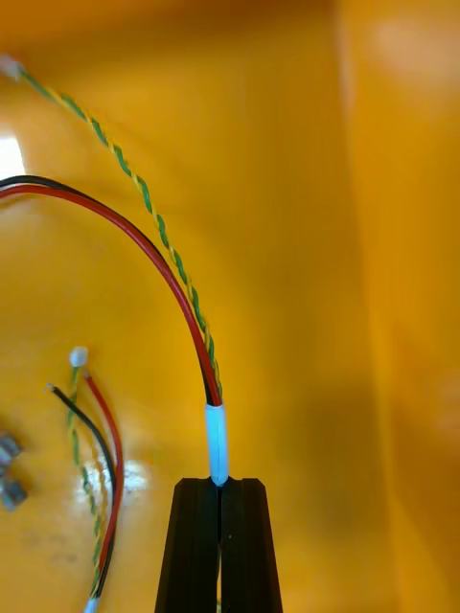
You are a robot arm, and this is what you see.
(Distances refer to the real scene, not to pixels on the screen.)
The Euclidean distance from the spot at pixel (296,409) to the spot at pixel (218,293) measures 0.05 m.
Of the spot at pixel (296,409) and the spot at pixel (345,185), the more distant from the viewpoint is the spot at pixel (296,409).
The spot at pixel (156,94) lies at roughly 0.10 m from the camera.
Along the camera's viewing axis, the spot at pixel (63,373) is 0.12 m out.
